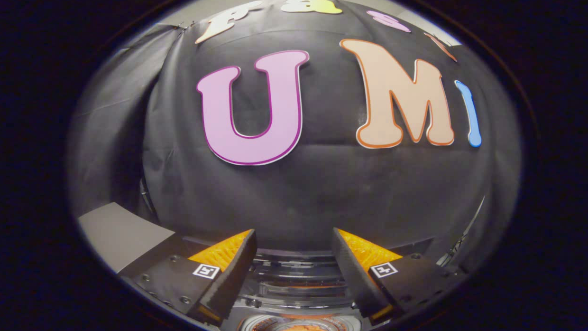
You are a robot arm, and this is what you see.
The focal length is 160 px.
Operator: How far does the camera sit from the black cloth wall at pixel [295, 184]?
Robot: 0.33 m
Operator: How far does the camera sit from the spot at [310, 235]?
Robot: 0.36 m
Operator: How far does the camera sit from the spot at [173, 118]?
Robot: 0.35 m
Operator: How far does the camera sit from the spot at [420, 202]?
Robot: 0.29 m
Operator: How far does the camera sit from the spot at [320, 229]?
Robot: 0.35 m
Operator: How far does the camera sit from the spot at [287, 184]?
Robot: 0.34 m
